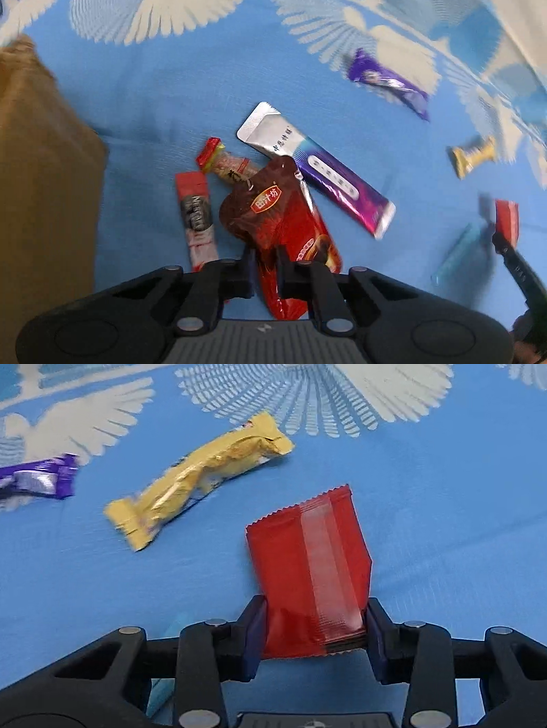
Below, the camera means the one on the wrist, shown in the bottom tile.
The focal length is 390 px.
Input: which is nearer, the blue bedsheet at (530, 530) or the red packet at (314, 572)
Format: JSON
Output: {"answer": "red packet"}
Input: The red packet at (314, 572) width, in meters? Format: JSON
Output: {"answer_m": 0.045}
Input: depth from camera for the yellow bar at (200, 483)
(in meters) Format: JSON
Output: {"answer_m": 0.227}
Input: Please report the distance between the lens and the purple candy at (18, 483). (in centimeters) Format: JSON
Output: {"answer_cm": 23.3}
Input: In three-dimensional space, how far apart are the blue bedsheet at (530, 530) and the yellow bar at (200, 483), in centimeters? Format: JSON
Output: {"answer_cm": 19.9}
